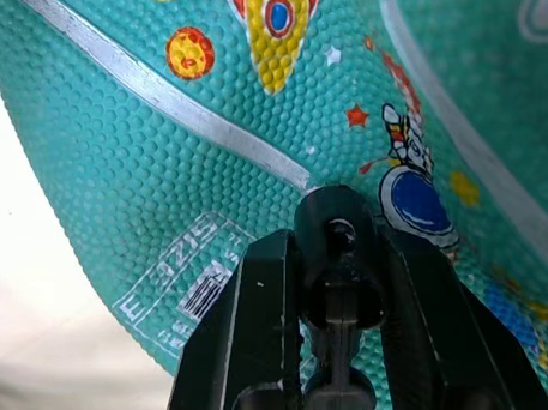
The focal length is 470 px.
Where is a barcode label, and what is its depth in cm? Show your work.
Position in the image: (198, 300)
Opposite edges: (187, 314), (223, 266)
Size in pixels = √((223 − 187)² + (314 − 266)²) = 60 px
Real size ≈ 1.4 cm
Depth = focal length × real size ÷ size in pixels = 470 × 1.4 ÷ 60 = 11.0 cm
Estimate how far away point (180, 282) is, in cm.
10.7
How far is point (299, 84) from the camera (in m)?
0.099
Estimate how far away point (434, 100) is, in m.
0.061
